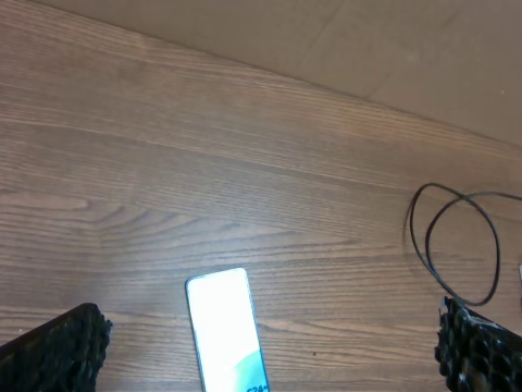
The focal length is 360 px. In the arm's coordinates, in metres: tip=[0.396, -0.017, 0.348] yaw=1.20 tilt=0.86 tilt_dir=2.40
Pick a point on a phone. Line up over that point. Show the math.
Phone: at (221, 304)
Spot straight below the gripper: (155, 315)
Error right in the image ≈ 0.075 m
Error up in the image ≈ 0.015 m
Image right, in the arm's axes = (cos(yaw), sin(yaw)) = (cos(1.20), sin(1.20)) = (0.362, 0.932)
Image up, in the arm's axes = (-sin(yaw), cos(yaw)) = (-0.932, 0.362)
Move = error right * image right + error up * image up = 0.075 * (0.362, 0.932) + 0.015 * (-0.932, 0.362) = (0.013, 0.075) m
New position = tip + move = (0.396, -0.017) + (0.013, 0.075) = (0.409, 0.058) m
Length of the move = sqrt(0.013^2 + 0.075^2) = 0.076 m
Lined up before the move (within 0.02 m)? 0.076 >= 0.02, so no
